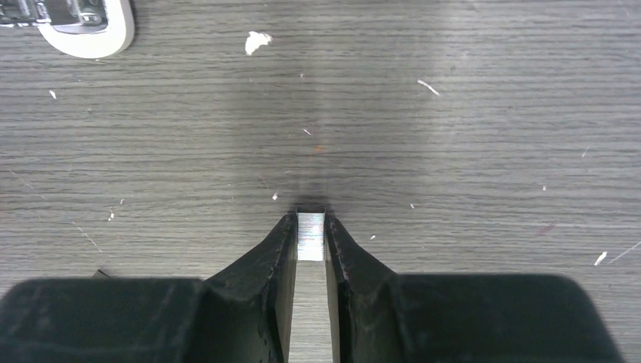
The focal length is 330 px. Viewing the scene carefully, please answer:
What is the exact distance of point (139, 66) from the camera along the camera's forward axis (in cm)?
12.0

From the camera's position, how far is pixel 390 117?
0.127 m

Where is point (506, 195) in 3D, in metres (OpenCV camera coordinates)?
(0.083, 0.004, 0.142)

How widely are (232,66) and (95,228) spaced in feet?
0.340

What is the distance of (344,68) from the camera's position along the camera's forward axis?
11.9cm

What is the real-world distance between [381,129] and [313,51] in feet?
0.129

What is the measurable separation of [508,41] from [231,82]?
3.95 inches

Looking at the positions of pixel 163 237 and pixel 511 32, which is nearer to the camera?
pixel 511 32

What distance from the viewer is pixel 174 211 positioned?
14.9cm

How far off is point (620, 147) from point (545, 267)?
63 millimetres

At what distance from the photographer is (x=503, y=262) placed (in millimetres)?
159

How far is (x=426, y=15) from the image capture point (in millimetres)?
111

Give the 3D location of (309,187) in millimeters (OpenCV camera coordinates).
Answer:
(-3, 1, 142)

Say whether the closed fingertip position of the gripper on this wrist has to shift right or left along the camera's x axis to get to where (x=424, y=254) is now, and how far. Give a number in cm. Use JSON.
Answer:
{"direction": "right", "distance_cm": 5.5}

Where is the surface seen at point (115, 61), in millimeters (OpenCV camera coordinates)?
(-74, -46, 119)

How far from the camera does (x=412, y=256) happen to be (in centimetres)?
15.8

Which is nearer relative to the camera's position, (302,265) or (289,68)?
(289,68)

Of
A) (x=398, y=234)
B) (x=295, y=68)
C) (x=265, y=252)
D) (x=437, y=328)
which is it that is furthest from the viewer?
(x=398, y=234)

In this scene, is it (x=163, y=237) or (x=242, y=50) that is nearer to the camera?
(x=242, y=50)

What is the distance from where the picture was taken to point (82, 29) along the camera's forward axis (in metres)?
0.105

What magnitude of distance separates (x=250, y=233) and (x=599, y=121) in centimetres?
15.2

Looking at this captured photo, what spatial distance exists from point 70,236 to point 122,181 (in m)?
0.045

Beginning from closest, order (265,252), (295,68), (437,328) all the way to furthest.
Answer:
(437,328) → (265,252) → (295,68)

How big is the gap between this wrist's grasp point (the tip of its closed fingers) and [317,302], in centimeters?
5.0

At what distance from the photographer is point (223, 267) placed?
6.43 inches

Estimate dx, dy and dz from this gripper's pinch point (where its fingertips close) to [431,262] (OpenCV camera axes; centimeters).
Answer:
(5.9, 2.0, 1.0)

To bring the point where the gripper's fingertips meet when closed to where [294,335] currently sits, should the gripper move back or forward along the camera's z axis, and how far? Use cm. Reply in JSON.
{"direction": "forward", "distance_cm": 3.6}
